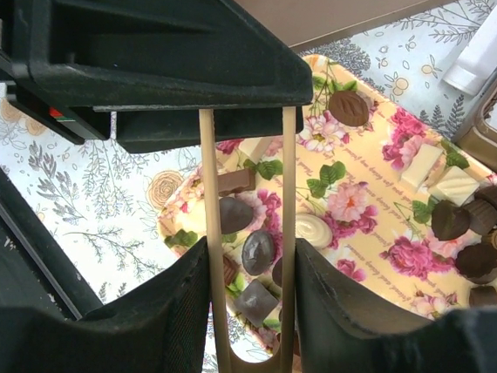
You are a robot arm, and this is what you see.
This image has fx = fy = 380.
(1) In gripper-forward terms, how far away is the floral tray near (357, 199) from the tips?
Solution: approx. 0.11 m
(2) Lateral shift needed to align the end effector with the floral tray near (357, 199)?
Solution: right: 0.08 m
